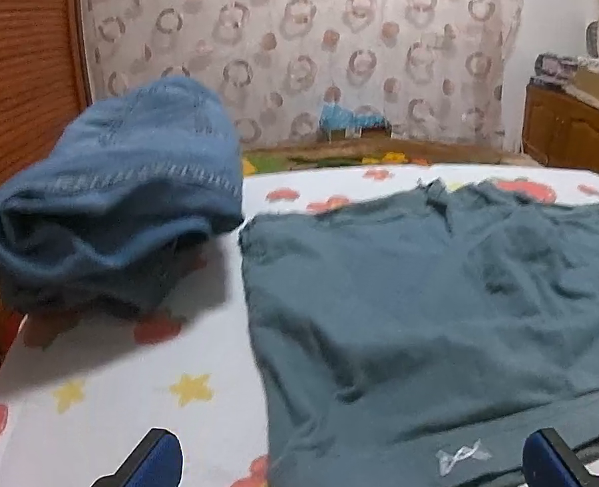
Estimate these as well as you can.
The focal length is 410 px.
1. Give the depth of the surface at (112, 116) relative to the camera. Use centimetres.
35.0
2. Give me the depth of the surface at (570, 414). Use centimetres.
14.8
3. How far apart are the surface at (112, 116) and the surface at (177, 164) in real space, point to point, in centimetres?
17.1
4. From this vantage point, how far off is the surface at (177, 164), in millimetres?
238
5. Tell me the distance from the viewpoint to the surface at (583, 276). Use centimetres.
24.3
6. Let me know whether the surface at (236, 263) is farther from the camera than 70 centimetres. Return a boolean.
false
